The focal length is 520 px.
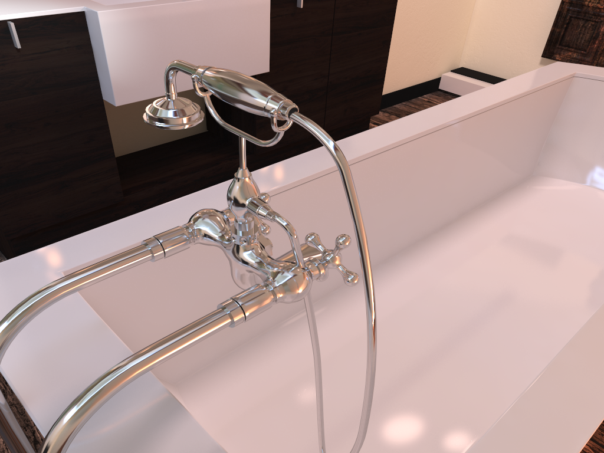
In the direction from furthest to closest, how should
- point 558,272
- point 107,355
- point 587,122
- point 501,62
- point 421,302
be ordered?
1. point 501,62
2. point 587,122
3. point 558,272
4. point 421,302
5. point 107,355

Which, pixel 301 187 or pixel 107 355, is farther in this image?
pixel 301 187

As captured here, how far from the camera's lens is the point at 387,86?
3292mm

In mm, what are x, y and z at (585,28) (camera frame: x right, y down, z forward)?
(1643, -1272, 3030)

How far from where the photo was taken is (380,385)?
1.16 meters

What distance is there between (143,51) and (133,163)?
65 cm

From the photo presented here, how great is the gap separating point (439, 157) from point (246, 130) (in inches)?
39.0

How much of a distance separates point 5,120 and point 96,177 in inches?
13.8

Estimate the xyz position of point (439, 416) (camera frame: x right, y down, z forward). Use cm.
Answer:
(29, 36, 110)

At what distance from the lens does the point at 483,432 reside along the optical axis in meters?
1.08

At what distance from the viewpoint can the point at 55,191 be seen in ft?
5.56

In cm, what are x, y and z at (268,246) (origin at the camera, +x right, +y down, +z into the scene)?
(-4, 0, 65)

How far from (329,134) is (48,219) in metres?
1.36

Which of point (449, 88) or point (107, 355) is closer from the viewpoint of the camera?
point (107, 355)

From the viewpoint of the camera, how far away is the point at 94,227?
190 cm

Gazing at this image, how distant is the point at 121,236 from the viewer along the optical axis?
3.00 ft

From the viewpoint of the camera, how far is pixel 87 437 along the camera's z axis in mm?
601

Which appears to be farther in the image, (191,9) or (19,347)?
(191,9)

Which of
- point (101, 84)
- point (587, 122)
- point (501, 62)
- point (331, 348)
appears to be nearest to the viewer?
point (331, 348)

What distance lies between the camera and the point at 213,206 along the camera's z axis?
101 centimetres

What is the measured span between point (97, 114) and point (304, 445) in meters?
1.22

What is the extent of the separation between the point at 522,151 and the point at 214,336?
1.35 m

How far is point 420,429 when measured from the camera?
3.53 ft
